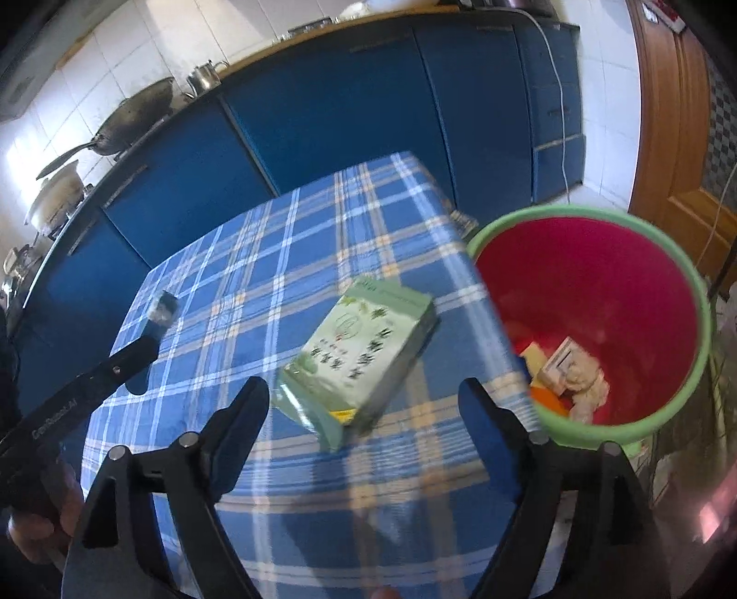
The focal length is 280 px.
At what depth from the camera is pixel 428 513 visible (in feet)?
0.352

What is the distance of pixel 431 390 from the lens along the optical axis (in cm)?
14.9

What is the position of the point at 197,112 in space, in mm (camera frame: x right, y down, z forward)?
(-347, -399, 406)

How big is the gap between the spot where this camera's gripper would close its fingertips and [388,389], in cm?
2.5

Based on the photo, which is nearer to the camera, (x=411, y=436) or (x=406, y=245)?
(x=411, y=436)

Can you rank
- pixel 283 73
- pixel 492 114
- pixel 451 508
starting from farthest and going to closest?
pixel 492 114
pixel 283 73
pixel 451 508

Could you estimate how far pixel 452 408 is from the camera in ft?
0.453

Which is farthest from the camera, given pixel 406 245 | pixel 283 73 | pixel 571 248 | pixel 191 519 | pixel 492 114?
pixel 492 114

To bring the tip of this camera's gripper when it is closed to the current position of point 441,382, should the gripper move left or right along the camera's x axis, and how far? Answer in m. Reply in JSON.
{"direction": "right", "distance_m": 0.041}

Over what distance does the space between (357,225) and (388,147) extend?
1.555 ft

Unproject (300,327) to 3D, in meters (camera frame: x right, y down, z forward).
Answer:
(-0.051, 0.018, 0.216)

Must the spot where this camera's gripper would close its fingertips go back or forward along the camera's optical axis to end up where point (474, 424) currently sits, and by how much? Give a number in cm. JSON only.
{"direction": "back", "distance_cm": 3.6}

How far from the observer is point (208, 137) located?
45.3cm

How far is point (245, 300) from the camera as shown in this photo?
26.7 centimetres

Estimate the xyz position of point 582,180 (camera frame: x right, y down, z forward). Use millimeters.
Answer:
(1032, -589, 947)

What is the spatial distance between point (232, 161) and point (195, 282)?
33.5cm

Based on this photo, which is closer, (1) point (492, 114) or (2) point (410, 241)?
(2) point (410, 241)

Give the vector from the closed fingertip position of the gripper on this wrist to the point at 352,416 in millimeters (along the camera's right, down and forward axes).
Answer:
(-8, 18, 3)

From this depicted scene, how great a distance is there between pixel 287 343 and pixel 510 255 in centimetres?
23.9

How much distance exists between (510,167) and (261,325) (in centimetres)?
94.8

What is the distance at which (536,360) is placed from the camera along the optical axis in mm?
368

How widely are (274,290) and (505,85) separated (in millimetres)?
880

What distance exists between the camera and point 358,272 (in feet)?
0.758

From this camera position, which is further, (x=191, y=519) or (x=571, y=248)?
(x=571, y=248)

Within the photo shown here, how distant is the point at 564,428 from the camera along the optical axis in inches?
5.04

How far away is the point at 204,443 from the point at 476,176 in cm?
92.7

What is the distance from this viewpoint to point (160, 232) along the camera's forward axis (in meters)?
0.535
